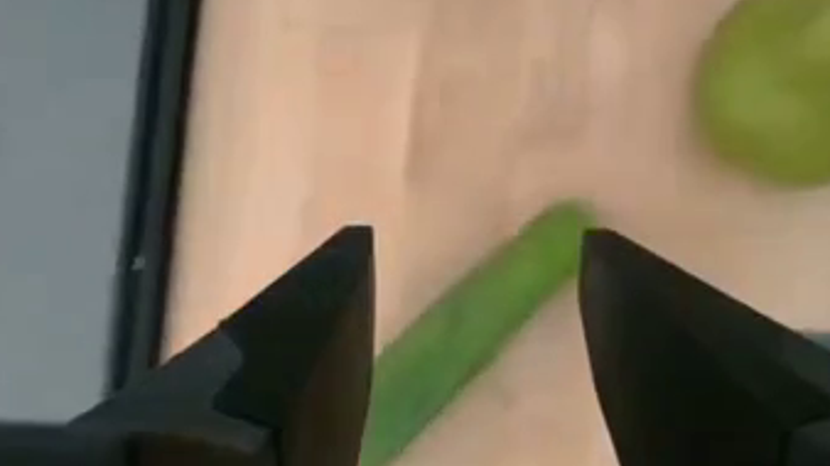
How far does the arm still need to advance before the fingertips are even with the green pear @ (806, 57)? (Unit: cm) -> 16 centimeters
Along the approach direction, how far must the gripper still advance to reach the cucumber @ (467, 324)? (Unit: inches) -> 7 inches
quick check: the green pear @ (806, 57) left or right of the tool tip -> Right
